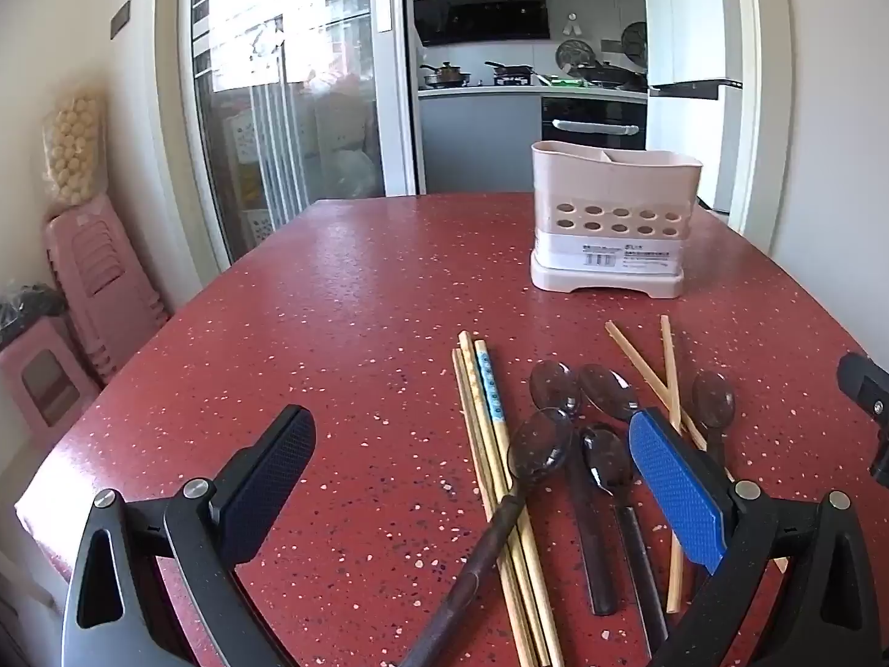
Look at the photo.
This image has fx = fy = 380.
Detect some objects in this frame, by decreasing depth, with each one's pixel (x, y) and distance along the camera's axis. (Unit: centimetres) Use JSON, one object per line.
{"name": "metal cooking pot", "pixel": [448, 75], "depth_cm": 204.6}
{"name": "black oven", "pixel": [605, 124], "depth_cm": 178.7}
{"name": "dark brown spoon", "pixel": [552, 384], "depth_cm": 23.3}
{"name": "wooden chopstick", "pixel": [661, 390], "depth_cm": 22.6}
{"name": "dark brown spoon", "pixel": [606, 389], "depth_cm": 22.5}
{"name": "dark brown spoon", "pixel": [713, 396], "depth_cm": 20.4}
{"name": "wooden chopstick", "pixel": [489, 448], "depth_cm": 19.9}
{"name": "dark brown spoon", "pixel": [607, 457], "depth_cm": 19.0}
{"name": "wooden chopstick", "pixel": [676, 565], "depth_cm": 12.4}

